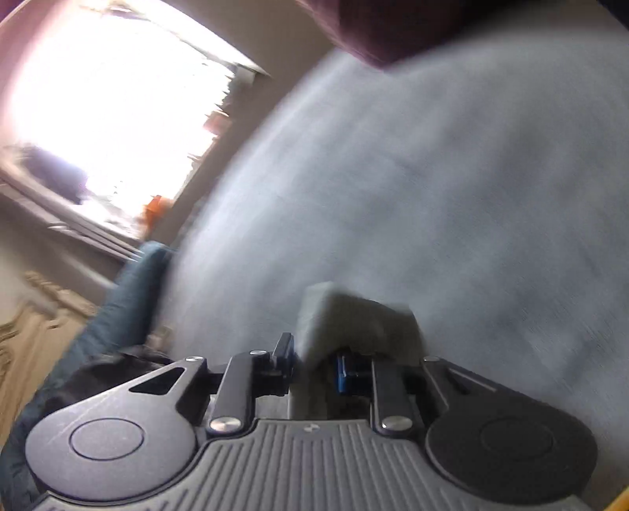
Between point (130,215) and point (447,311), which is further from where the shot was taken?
point (130,215)
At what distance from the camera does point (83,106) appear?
5.2 ft
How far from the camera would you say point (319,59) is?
4.9 ft
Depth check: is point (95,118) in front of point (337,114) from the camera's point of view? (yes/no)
no
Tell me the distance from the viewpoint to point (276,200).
1.8 ft
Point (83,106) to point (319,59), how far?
6.3 ft
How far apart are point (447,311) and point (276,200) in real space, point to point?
1.4 ft
